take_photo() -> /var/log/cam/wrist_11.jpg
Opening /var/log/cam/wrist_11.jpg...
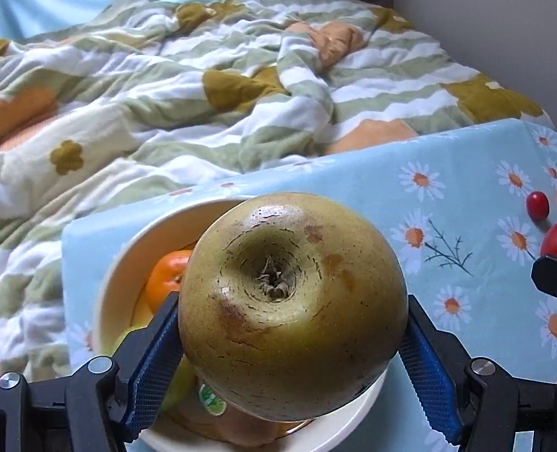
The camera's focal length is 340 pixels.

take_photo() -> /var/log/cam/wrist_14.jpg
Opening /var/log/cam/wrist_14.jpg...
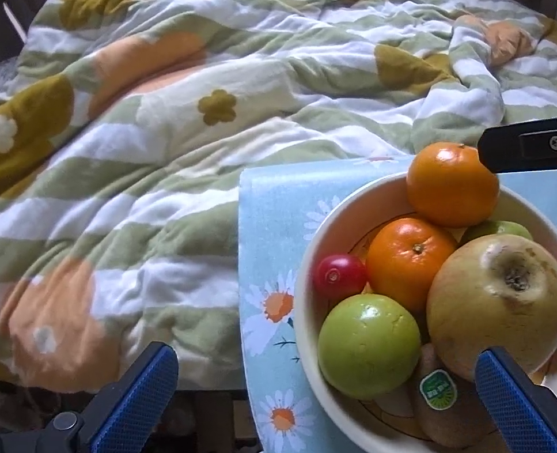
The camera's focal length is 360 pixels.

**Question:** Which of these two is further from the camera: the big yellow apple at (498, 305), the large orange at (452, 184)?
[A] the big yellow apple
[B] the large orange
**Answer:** B

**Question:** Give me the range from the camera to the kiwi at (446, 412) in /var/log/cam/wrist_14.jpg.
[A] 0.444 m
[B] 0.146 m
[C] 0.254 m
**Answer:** B

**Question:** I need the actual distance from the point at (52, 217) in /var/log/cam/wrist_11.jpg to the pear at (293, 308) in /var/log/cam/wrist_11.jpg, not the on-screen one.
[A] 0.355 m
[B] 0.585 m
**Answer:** B

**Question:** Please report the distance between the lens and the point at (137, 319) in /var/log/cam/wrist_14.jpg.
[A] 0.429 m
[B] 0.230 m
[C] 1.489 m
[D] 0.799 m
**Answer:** A

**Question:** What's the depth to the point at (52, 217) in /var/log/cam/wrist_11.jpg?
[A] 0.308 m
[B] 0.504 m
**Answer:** B

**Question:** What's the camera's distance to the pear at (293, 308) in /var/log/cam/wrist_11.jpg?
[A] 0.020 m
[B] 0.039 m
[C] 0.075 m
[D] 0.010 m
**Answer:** C

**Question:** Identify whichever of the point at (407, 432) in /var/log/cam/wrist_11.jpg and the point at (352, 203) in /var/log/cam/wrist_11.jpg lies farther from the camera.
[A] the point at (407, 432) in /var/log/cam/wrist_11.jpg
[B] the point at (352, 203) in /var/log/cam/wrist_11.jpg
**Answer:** B

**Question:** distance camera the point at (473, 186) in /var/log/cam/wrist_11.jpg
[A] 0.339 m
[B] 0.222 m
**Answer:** A

